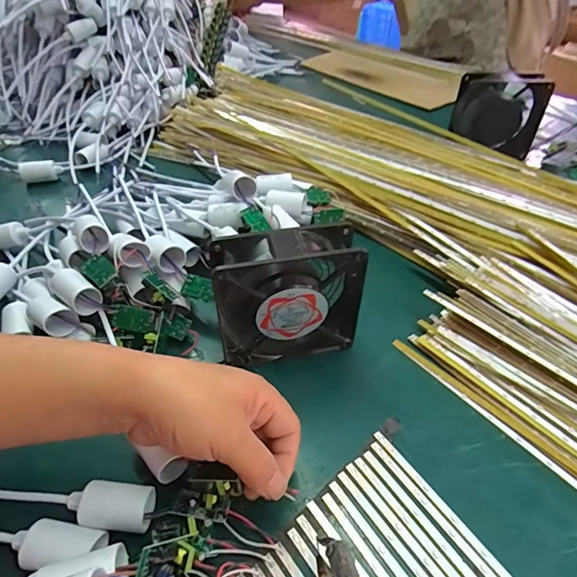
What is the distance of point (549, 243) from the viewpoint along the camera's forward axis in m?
0.442

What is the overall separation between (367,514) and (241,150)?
505 millimetres

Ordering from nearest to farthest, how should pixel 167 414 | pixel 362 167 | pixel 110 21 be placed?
1. pixel 167 414
2. pixel 362 167
3. pixel 110 21

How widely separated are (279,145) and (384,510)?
48.8 cm

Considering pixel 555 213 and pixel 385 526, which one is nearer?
pixel 385 526

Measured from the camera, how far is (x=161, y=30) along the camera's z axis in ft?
2.555

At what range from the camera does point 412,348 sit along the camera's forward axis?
40.7 cm

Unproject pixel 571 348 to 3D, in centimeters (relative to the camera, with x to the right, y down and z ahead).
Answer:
(24.3, 5.2, 37.1)

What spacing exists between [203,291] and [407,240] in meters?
0.242

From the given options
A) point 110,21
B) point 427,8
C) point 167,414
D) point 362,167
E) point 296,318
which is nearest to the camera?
point 167,414

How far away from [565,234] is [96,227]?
469mm

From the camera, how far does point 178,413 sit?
0.804 feet

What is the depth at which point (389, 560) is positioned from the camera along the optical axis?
0.279 metres

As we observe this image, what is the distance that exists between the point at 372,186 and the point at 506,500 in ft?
1.177

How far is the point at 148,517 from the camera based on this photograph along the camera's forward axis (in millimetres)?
290

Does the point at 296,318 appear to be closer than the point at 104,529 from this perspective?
No

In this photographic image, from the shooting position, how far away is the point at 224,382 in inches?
10.30

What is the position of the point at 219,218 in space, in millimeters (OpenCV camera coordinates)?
(-73, -73, 453)

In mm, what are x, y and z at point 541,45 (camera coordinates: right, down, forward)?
(599, -576, 1019)

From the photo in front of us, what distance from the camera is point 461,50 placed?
3.446 feet

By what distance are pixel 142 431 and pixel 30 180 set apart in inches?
20.58

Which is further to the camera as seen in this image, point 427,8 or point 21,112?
point 427,8

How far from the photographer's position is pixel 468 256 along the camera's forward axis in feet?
1.511
